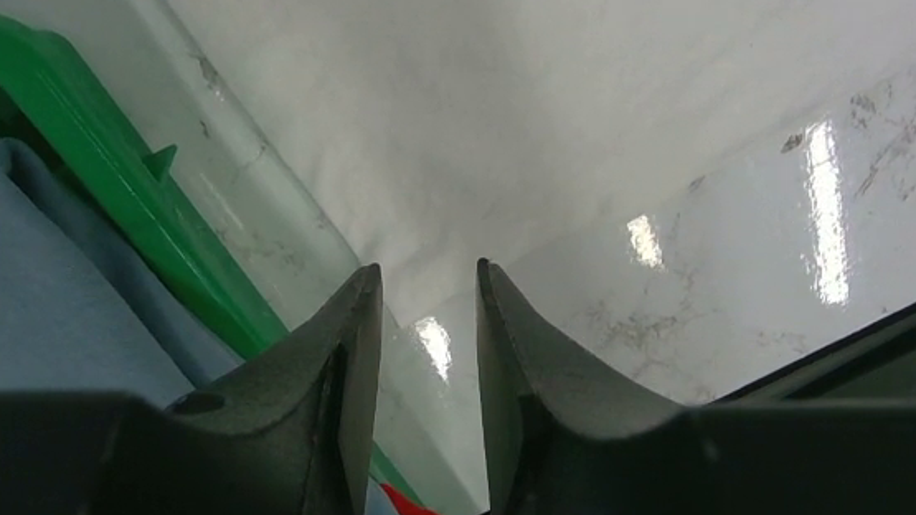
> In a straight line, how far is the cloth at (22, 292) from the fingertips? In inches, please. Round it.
Looks like 4 inches.
